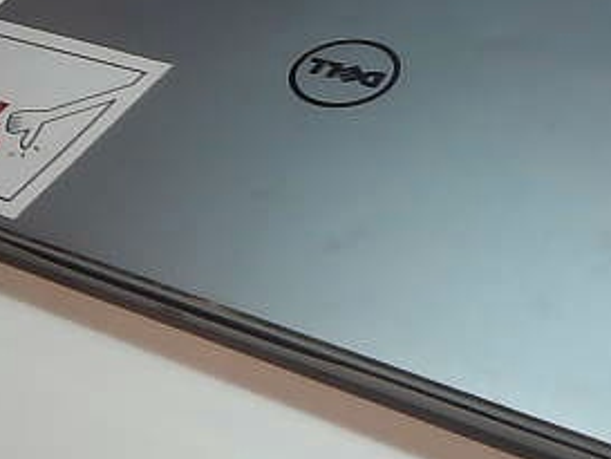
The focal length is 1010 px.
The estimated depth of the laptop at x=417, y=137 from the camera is 34.0cm.
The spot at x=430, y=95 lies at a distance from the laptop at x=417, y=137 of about 2.3cm.
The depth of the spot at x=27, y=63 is 40.4cm.
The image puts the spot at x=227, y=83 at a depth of 37.6cm.
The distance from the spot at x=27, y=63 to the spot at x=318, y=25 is 11.3cm.
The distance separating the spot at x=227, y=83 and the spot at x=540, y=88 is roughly 11.1cm.
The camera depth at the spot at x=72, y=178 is 35.0cm.
